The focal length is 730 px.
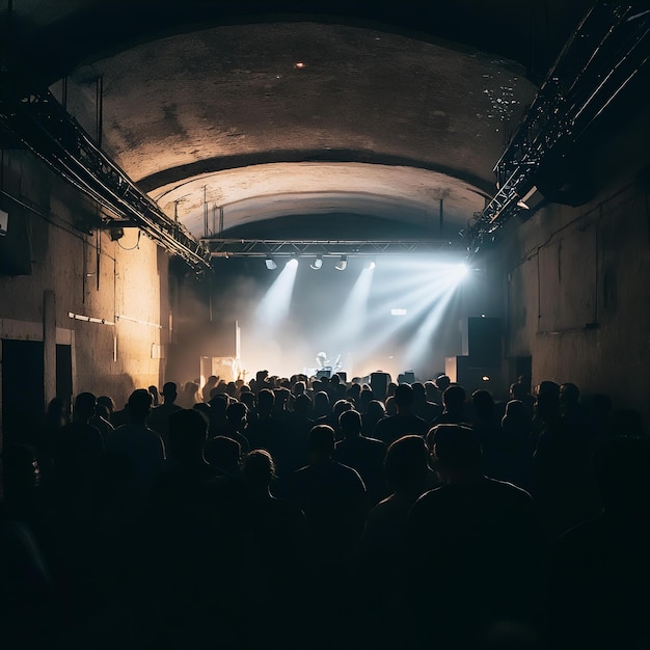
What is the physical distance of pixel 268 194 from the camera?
20297mm

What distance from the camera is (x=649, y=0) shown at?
607cm

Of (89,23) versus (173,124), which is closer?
(89,23)

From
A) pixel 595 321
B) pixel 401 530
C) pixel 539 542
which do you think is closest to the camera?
pixel 539 542

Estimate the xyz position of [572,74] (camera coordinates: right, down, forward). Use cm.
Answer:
(278, -281, 816)

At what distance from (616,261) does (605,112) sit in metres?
2.19

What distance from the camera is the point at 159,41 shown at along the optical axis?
9875 millimetres

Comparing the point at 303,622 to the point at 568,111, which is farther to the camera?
the point at 568,111

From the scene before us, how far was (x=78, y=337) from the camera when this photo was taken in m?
13.2

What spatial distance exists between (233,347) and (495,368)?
26.9 feet

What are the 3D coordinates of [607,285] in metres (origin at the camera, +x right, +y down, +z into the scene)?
(4.04, -0.57, 10.38)

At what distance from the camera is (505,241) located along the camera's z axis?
18.8 metres

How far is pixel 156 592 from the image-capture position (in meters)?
3.37

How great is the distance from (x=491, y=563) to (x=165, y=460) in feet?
14.3

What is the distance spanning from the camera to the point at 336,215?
79.8ft

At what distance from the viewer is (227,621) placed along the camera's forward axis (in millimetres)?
3350

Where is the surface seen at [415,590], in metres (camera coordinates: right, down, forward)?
(0.37, 1.07, 2.94)

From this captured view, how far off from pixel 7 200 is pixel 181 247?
24.1ft

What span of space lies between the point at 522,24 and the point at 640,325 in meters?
4.11

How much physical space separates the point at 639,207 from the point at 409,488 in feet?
22.0

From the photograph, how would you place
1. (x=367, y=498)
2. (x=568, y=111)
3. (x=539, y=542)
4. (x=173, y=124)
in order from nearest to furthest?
1. (x=539, y=542)
2. (x=367, y=498)
3. (x=568, y=111)
4. (x=173, y=124)

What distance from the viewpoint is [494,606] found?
9.32 feet
